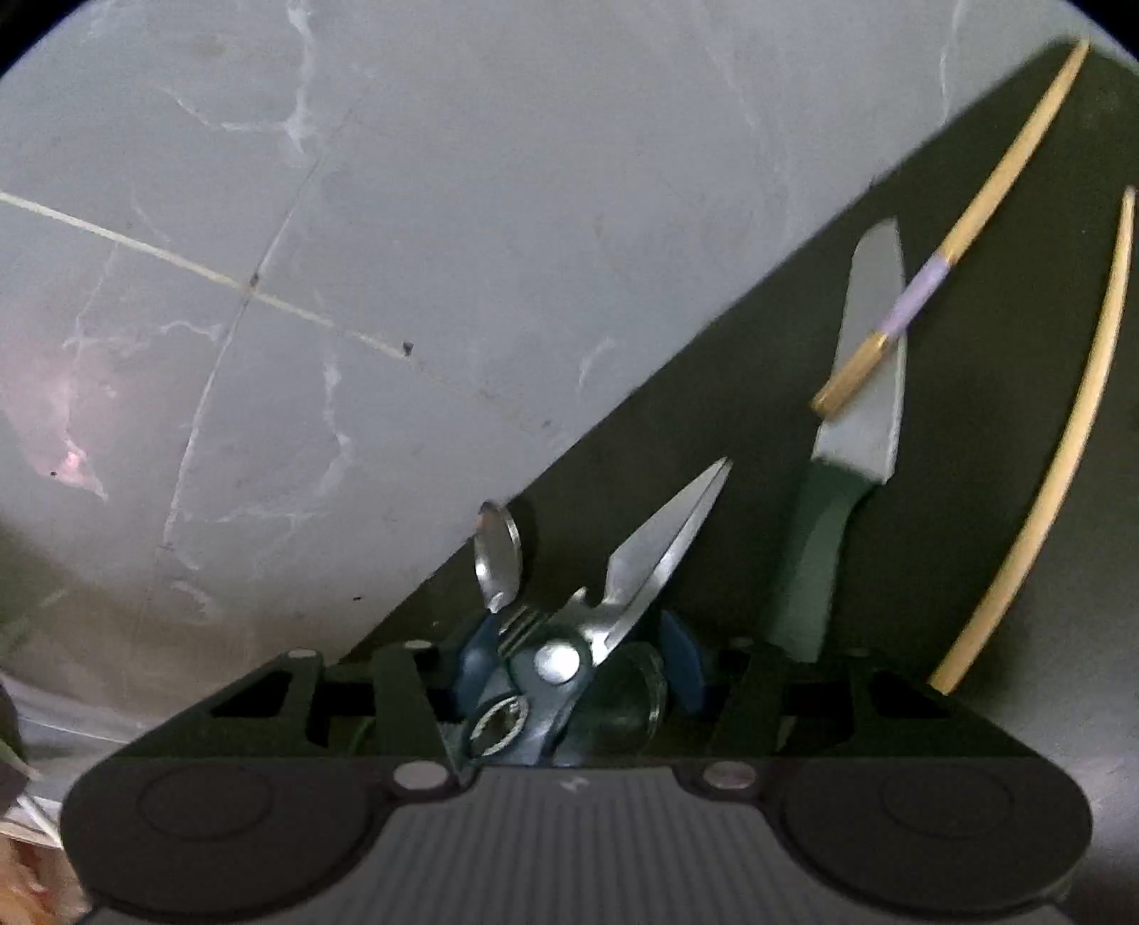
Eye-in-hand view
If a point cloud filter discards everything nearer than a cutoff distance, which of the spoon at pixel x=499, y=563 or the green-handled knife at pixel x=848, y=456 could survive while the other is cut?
the spoon
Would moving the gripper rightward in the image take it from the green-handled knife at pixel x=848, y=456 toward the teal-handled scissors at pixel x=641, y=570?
no
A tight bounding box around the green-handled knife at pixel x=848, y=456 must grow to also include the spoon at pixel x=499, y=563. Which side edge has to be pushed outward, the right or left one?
left
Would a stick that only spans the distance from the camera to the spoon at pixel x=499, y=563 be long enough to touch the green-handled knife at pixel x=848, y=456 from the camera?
yes
